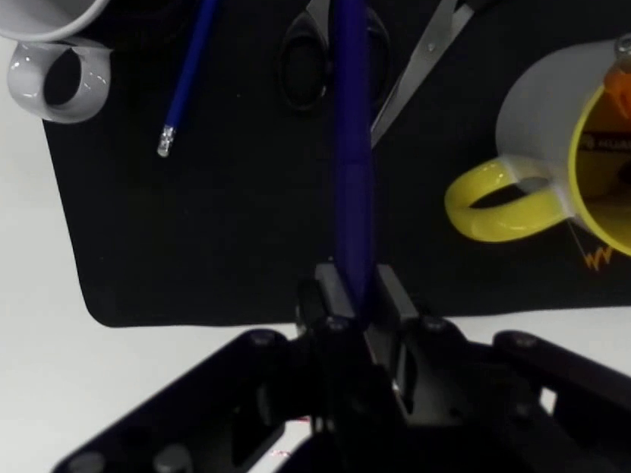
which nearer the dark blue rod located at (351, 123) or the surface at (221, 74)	dark blue rod located at (351, 123)
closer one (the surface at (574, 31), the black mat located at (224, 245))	surface at (574, 31)
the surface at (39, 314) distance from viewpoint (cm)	35
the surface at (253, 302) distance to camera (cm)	33
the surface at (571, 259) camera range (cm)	31
